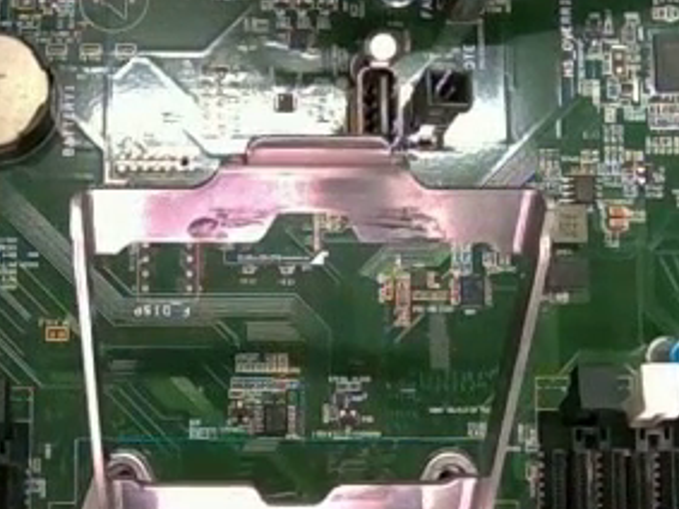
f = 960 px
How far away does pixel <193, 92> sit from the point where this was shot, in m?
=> 0.170 metres
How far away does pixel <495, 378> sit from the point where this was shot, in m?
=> 0.168 metres
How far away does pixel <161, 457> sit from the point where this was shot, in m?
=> 0.157 metres
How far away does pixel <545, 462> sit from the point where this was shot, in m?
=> 0.165 metres
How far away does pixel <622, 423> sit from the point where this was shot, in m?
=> 0.157 metres
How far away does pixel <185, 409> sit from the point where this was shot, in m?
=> 0.159 metres
